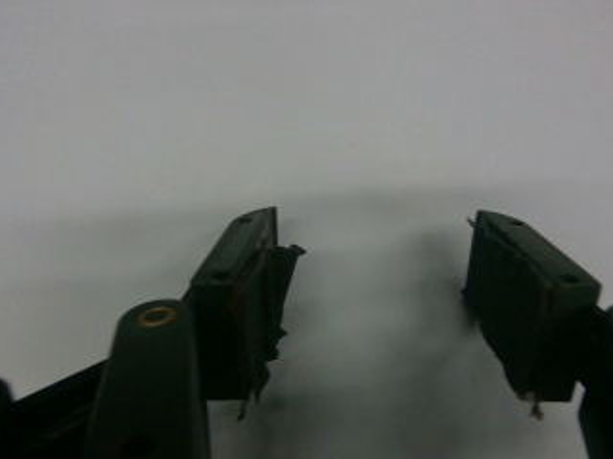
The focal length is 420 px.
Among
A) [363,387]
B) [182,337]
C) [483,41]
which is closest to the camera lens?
[182,337]

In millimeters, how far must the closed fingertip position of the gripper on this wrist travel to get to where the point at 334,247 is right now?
35

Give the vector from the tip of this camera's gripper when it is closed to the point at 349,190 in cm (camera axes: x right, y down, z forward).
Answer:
(-0.2, -1.6, 4.1)

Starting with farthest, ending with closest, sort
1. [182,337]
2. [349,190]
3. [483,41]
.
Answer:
[483,41] → [349,190] → [182,337]

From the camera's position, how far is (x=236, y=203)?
0.152 meters

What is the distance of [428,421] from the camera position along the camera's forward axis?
0.415 feet

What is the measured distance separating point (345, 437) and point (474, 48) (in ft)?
0.520

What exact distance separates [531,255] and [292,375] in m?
0.083

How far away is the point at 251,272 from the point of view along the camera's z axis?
0.275 ft

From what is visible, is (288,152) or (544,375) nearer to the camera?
(544,375)

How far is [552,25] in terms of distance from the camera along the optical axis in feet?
0.567

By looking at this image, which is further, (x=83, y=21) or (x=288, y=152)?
(x=83, y=21)

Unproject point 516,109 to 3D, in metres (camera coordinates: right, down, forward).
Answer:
(0.083, -0.047, 0.158)

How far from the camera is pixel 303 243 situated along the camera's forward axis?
145mm

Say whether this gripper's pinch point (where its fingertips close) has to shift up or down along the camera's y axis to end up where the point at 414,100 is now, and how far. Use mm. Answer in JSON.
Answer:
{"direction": "up", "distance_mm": 53}

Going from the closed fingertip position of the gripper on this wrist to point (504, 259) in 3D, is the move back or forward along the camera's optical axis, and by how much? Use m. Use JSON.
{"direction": "back", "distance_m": 0.024}

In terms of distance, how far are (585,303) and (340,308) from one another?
0.079 metres

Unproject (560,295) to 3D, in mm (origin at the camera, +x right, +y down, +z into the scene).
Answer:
(45, 12, 70)

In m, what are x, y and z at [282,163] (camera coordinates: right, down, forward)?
(-0.009, -0.025, 0.156)

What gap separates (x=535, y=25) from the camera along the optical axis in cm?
17.3

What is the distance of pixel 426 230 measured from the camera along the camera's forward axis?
0.144 meters

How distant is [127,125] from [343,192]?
88 millimetres

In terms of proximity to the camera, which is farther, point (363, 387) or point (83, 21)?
point (83, 21)

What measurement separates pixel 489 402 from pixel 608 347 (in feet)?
0.240

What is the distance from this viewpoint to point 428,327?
0.441ft

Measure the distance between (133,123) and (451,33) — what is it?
5.36 inches

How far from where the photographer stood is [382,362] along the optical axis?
132 millimetres
